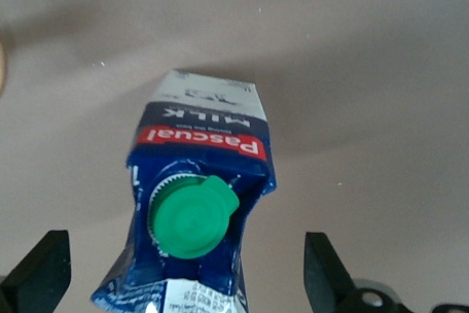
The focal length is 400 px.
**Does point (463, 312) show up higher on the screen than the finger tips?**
No.

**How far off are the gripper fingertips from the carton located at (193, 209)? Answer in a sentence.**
The carton located at (193, 209) sits 2.5 cm from the gripper's fingertips.

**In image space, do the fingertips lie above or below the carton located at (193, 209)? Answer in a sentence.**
The fingertips appear below the carton located at (193, 209) in the picture.

